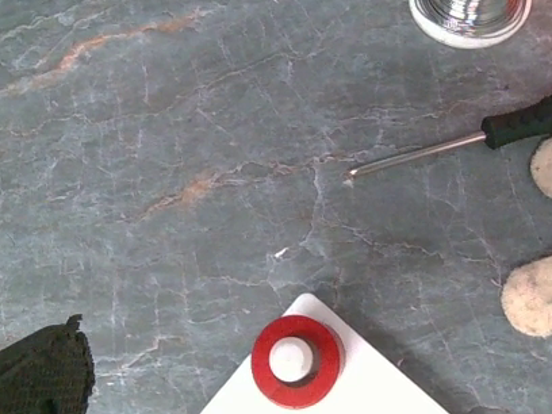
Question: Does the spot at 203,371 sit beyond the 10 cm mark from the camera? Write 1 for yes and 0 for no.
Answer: 1

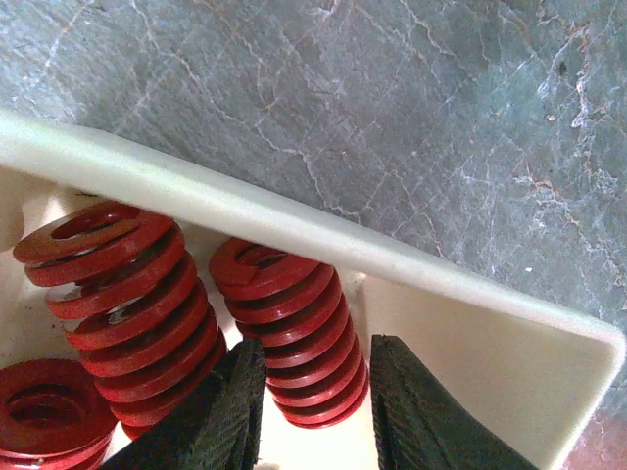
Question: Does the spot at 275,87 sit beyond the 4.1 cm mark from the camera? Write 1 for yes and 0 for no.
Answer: 1

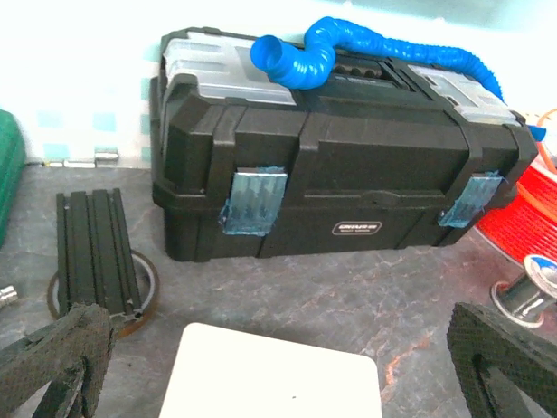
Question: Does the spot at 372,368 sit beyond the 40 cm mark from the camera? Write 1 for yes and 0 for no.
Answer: 0

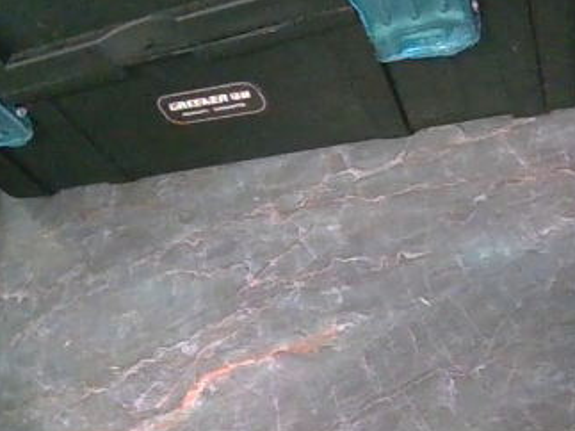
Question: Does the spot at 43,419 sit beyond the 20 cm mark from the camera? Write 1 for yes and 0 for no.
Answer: 1

